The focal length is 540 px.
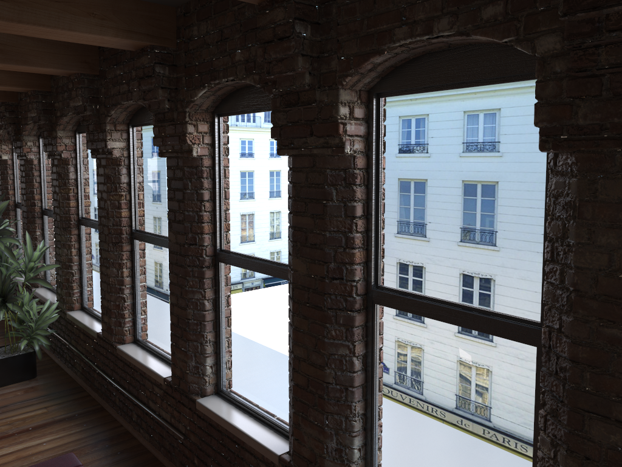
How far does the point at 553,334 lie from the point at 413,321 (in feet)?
2.38

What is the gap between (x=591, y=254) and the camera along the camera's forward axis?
1.71 meters

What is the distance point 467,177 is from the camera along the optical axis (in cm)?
226

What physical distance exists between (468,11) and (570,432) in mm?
1503

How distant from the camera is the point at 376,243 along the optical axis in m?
2.66

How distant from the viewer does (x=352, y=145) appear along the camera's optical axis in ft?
8.40

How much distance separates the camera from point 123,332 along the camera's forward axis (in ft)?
16.2

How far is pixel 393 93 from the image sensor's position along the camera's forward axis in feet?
8.29

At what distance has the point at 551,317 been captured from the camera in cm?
187

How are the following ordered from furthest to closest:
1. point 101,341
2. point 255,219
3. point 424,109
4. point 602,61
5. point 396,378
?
point 101,341 > point 255,219 > point 396,378 > point 424,109 > point 602,61

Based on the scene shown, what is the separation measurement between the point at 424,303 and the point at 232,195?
5.54 feet

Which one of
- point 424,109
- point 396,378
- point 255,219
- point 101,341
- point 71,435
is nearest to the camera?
point 424,109

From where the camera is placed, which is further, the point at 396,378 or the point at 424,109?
the point at 396,378

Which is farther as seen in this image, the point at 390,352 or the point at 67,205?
the point at 67,205

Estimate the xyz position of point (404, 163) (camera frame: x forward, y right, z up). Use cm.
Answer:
(251, 44, 21)

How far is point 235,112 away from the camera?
3.54 meters

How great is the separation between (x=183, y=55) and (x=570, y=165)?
263cm

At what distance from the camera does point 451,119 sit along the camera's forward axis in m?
2.31

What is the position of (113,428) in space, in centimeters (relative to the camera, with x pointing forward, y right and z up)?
(478, -176, -195)

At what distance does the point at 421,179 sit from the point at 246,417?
2067mm

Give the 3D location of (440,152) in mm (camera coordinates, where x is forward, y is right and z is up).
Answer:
(2360, 566, 247)

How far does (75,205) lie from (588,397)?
18.2 feet

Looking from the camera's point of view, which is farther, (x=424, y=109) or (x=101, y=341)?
(x=101, y=341)
